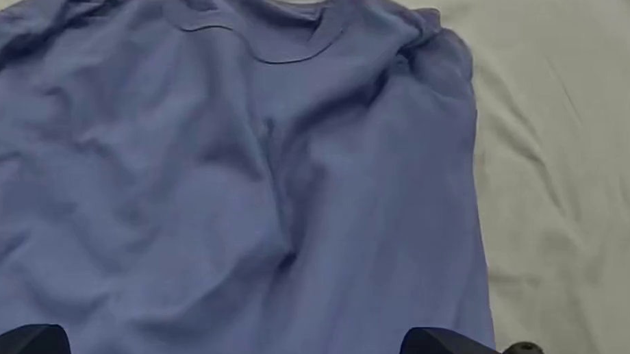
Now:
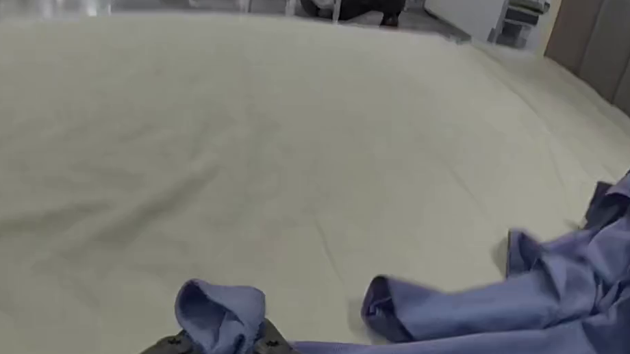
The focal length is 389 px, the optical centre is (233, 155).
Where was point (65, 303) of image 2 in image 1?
hidden
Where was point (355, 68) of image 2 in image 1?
out of view
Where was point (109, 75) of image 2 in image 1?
out of view
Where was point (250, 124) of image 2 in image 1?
out of view
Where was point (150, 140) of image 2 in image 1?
out of view
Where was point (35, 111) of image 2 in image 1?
out of view
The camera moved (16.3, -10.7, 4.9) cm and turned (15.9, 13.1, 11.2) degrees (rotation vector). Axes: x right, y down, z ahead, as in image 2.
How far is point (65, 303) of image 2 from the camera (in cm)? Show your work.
Match in image 1: hidden, so can't triangulate
Depth by eye ≈ 25.8 cm
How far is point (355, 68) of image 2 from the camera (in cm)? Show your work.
Match in image 1: out of view, so can't triangulate
Depth by eye ≈ 67.3 cm
